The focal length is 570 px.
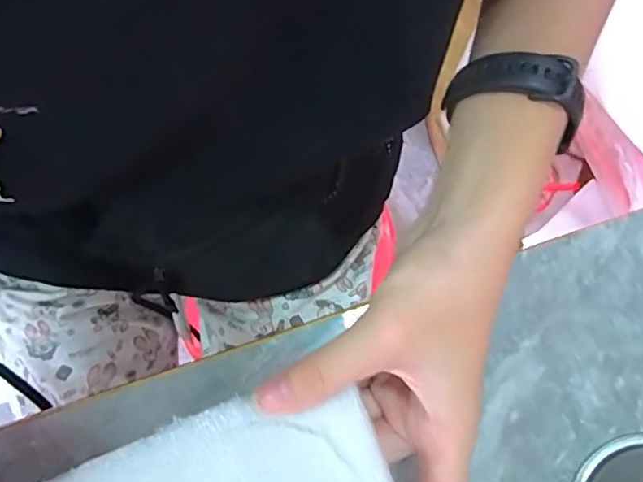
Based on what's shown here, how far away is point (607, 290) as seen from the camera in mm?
283

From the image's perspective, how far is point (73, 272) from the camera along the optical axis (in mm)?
434

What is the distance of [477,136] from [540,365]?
118 mm

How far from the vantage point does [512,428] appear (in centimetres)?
26.9

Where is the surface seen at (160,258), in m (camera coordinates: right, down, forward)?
(-0.106, 0.012, 0.381)

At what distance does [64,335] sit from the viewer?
0.460 meters

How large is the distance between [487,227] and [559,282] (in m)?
0.095

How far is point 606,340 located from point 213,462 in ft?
0.634

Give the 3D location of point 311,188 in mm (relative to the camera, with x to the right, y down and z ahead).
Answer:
(-5, -32, 342)

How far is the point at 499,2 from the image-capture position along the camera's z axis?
0.269m

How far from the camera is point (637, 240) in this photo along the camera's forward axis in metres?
0.288

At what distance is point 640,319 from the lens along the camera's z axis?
0.279m

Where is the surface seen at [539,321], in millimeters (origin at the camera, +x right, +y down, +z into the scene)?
(108, 40, 278)

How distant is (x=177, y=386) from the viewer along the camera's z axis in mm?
280

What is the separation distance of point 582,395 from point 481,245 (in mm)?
115

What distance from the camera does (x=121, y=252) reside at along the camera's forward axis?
0.393 metres
